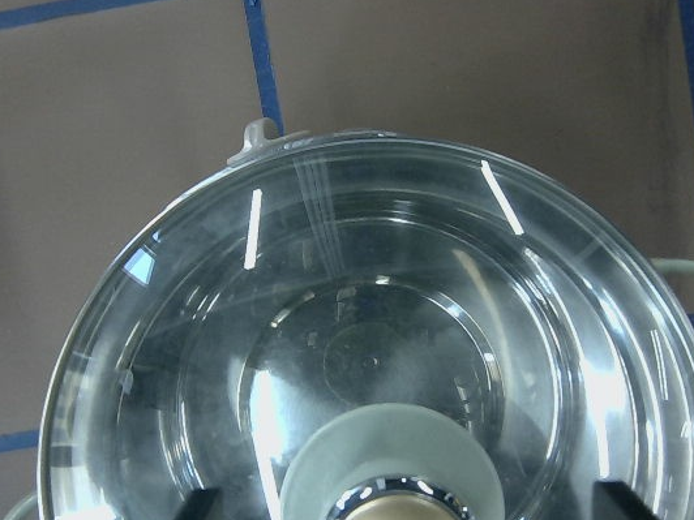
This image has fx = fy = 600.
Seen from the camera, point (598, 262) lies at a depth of 215 mm.
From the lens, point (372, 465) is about 165 mm away.
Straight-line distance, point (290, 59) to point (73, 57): 122 mm.
